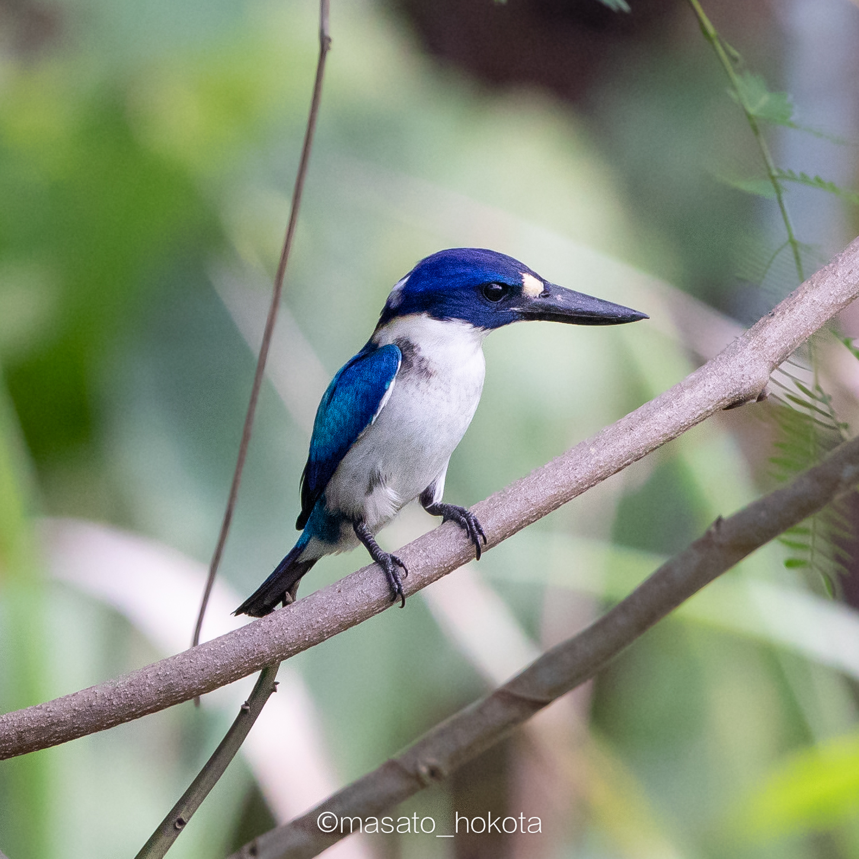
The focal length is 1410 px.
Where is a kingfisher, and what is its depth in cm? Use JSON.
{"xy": [412, 409], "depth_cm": 43.6}
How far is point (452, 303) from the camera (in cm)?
42.8
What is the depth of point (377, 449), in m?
0.446
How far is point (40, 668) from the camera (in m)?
0.574
